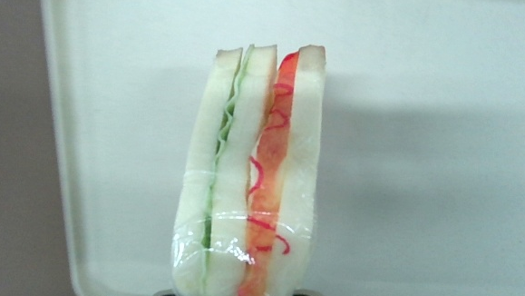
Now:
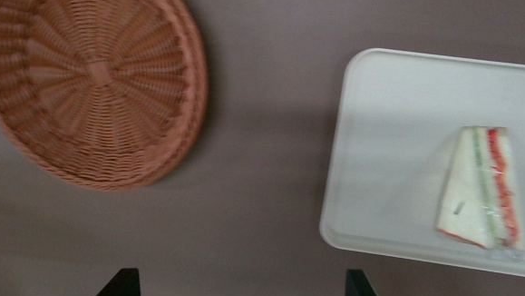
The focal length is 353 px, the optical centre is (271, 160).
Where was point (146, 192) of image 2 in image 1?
out of view
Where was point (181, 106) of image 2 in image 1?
out of view
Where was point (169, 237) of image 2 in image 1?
out of view
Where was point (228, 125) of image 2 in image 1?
out of view
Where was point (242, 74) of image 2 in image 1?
out of view
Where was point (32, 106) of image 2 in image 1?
out of view
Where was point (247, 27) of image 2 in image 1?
out of view
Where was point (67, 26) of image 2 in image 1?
out of view
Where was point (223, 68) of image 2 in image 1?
out of view
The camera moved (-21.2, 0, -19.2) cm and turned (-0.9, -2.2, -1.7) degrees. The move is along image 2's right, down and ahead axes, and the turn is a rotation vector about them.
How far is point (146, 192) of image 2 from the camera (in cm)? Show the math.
Same point in image 1: out of view, so can't triangulate
Estimated depth ≈ 50.6 cm
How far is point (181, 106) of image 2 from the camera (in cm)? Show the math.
Same point in image 1: out of view, so can't triangulate
Estimated depth ≈ 43.7 cm
